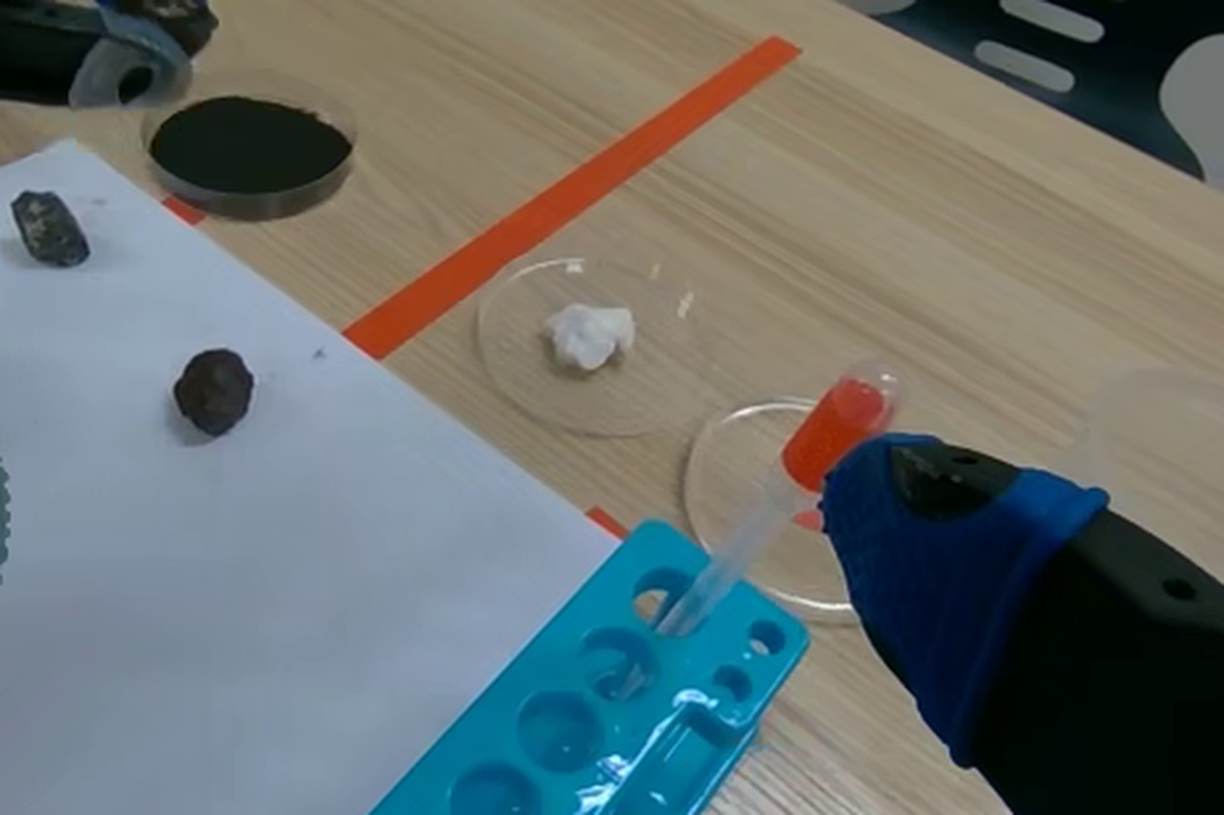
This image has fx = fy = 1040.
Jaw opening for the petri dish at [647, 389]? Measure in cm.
Maybe 9.0 centimetres.
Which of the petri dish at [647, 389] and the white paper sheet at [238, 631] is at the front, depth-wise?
Closer: the white paper sheet
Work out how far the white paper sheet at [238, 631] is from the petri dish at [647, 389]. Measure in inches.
The distance is about 6.8 inches.
